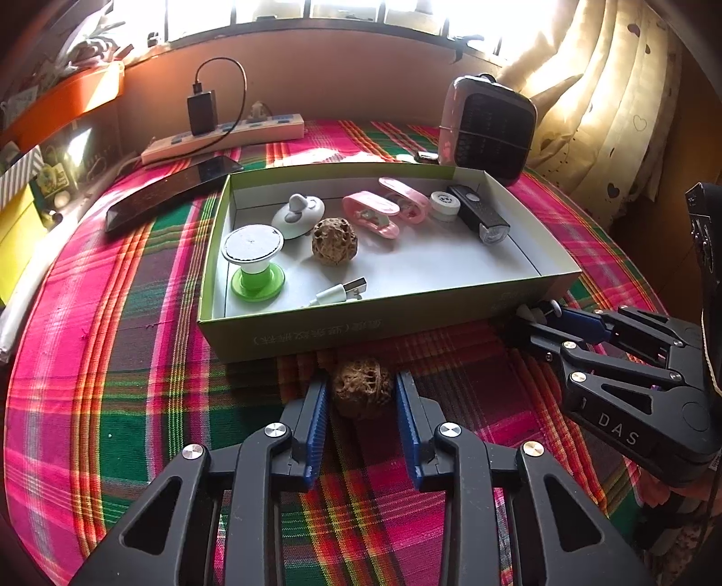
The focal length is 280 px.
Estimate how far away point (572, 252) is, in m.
0.239
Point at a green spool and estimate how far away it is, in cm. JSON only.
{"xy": [255, 266], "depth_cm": 13.8}
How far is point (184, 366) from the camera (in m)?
0.124
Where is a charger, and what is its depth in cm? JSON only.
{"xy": [201, 112], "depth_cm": 27.8}
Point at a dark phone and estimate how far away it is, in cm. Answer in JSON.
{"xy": [172, 189], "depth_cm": 21.6}
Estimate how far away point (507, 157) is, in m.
0.266
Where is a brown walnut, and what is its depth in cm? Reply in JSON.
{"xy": [361, 392], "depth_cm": 10.4}
